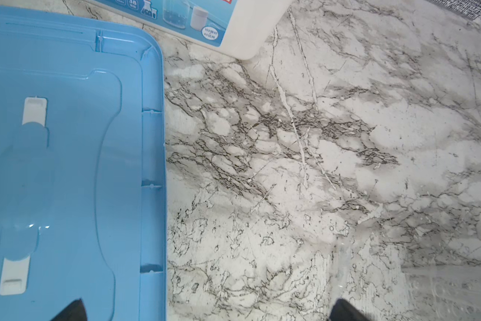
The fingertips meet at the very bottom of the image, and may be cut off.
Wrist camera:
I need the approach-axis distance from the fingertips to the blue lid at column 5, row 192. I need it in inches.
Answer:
5.0 inches
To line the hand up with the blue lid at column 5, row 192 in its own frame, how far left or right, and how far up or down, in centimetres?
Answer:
Left: 17.4 centimetres; down: 2.4 centimetres
